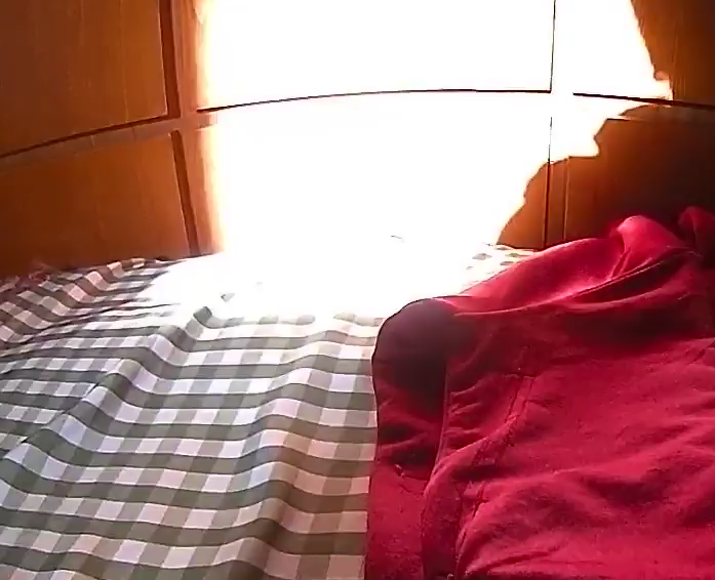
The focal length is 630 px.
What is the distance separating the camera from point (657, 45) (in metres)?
0.548

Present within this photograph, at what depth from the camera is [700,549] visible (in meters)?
0.172

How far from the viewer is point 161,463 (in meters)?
0.367

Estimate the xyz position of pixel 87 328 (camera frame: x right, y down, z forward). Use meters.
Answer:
(-0.245, 0.023, 0.541)

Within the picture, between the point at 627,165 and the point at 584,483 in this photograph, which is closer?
the point at 584,483

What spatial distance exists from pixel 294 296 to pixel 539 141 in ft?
0.952

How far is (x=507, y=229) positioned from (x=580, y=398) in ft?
1.256

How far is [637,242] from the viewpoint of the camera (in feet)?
1.510

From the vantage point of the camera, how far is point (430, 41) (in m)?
0.606

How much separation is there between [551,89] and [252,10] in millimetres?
318

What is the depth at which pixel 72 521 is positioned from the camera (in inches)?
12.72

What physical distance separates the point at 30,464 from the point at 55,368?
0.131m

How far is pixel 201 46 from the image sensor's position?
655 mm

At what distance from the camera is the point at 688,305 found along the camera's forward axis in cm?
35.6

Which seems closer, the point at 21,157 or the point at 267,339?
the point at 267,339

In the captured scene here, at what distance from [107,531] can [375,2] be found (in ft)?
1.722

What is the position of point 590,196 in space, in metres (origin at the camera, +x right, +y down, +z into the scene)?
(0.233, -0.103, 0.625)

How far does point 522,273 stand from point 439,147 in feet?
0.756

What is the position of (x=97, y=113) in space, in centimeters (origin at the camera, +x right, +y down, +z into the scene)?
(-31.7, -22.2, 70.6)

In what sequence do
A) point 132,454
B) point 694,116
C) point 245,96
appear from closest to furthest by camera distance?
point 132,454, point 694,116, point 245,96

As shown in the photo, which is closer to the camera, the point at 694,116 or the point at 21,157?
the point at 694,116

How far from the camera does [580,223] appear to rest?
0.639 meters

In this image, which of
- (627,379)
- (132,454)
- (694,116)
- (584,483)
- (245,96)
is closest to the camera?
(584,483)
